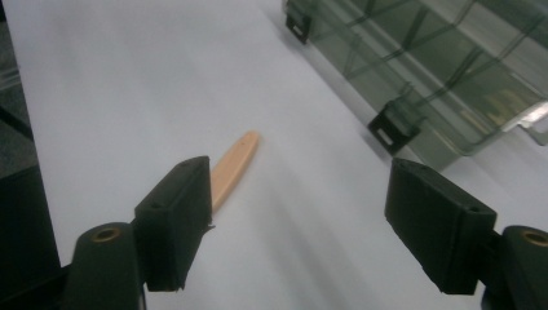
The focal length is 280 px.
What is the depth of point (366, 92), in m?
0.203
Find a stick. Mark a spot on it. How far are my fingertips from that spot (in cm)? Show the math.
Where the fingertips would meet: at (295, 171), depth ≈ 11.2 cm
Stick: at (234, 165), depth ≈ 17.7 cm
Forward = object depth − fingertip depth = 17.7 − 11.2 = 6.5 cm
Right of the fingertips ≈ -3.3 cm
Down from the fingertips ≈ 0.0 cm
Distance = √(forward² + right² + down²) = √(6.5² + (-3.3)² + 0.0²) = 7.3 cm
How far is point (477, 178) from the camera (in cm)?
18.3
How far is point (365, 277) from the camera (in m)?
0.156
